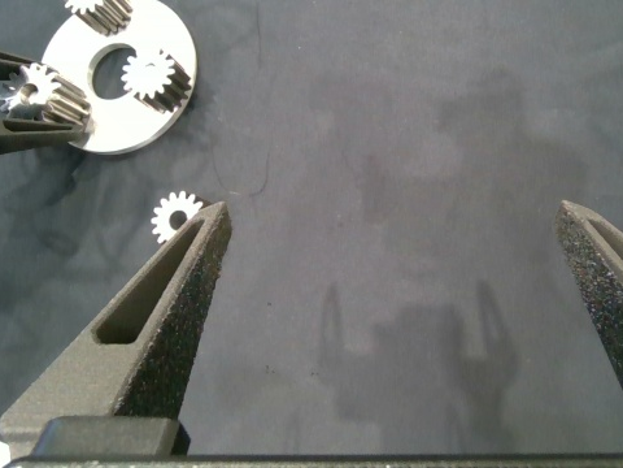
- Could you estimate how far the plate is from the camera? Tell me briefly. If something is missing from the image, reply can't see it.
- Approximately 35.4 centimeters.
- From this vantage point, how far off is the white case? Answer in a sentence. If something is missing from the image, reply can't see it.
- can't see it
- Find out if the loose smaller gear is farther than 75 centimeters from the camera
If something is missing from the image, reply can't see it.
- No
